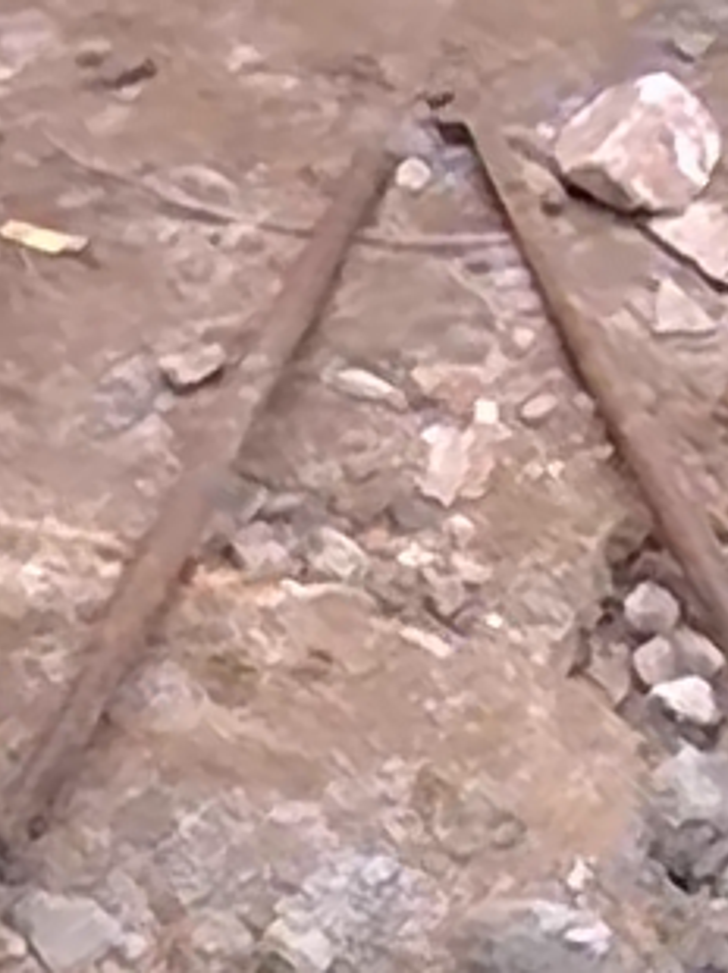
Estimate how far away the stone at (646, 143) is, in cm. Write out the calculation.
Edges: (551, 143), (722, 142)
Real size ≈ 10.8 cm
Apparent size = √((722 − 551)² + (143 − 142)²) = 171 px
Focal length ≈ 1780 px
Depth = focal length × real size ÷ apparent size = 1780 × 10.8 ÷ 171 = 112.4 cm
